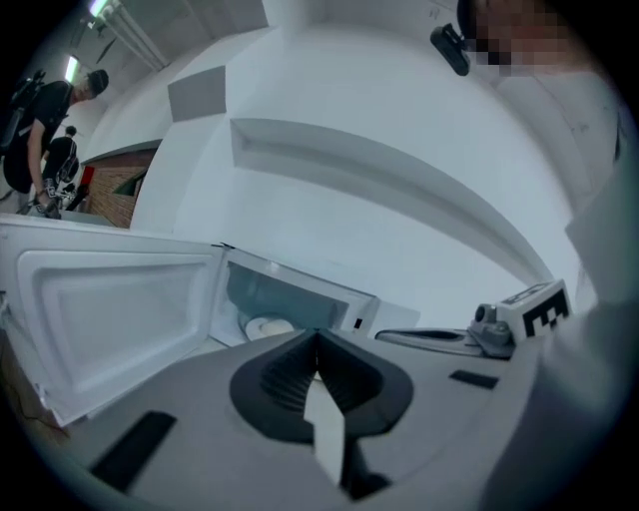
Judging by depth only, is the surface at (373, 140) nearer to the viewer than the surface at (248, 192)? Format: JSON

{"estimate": true}

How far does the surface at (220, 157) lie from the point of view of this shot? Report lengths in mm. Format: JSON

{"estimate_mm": 494}

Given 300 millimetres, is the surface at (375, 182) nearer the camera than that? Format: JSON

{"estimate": false}

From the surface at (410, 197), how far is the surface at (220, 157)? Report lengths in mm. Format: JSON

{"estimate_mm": 828}

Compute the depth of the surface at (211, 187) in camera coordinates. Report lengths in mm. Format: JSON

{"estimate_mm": 516}

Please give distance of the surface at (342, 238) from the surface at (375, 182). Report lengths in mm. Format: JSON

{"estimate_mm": 282}

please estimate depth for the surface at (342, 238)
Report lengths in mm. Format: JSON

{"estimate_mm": 580}

